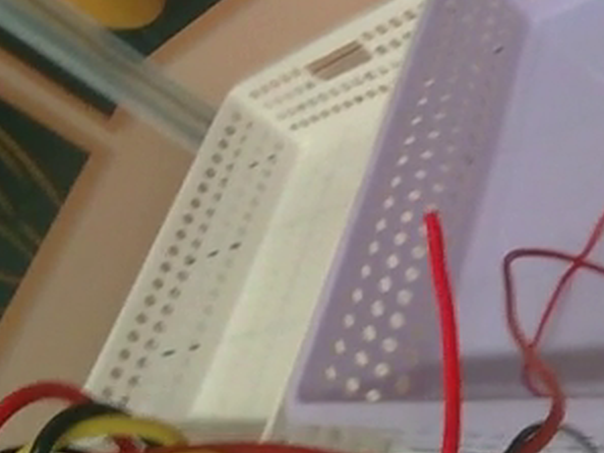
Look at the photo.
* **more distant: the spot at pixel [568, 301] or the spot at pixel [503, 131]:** the spot at pixel [503, 131]
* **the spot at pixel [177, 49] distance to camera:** 85.5 centimeters
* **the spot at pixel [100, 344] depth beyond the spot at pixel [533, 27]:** 28.7 centimeters
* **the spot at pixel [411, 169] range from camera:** 45.4 centimeters
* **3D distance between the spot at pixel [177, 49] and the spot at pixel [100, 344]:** 30.7 centimeters
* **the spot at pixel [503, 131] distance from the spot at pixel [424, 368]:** 16.7 centimeters
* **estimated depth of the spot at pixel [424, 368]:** 42.7 centimeters
